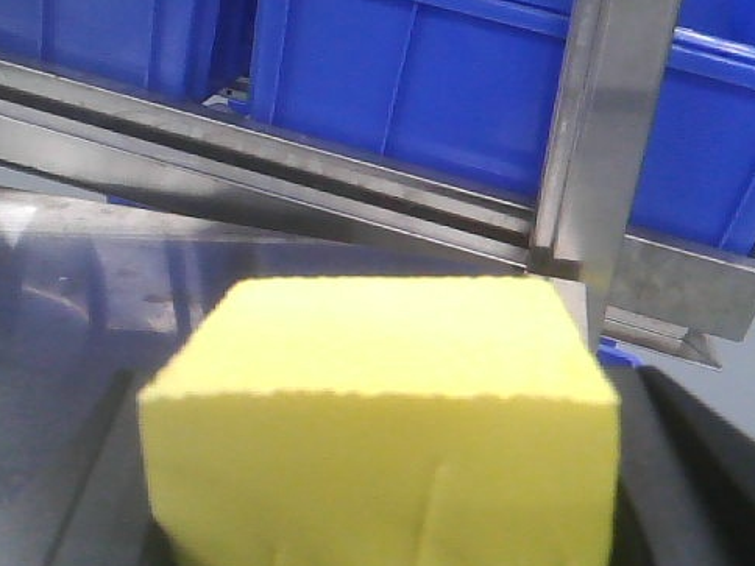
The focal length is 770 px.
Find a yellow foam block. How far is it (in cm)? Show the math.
Position in the image: (386, 438)
Edge pixels: (142, 443), (618, 443)
Apparent size = 618 − 142 = 476 px
True size ≈ 4.9 cm
Depth = focal length × true size / apparent size = 770 × 4.9 / 476 = 7.9 cm
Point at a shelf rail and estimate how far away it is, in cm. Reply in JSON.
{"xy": [276, 183], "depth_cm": 63.1}
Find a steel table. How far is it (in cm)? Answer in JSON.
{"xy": [27, 314], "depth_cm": 47.6}
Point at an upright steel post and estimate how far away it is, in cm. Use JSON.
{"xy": [621, 64], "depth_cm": 52.4}
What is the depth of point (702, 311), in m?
0.639
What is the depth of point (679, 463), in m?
0.091
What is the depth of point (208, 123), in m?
0.643
